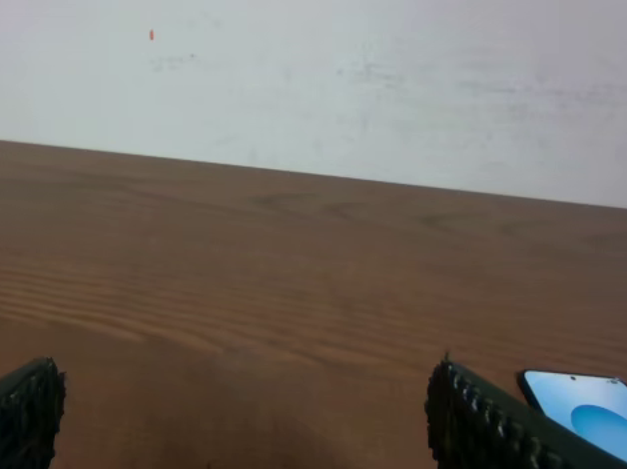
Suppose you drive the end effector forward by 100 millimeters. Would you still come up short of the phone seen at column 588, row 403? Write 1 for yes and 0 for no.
1
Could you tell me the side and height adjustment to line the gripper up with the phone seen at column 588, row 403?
Right by 235 millimeters; down by 166 millimeters
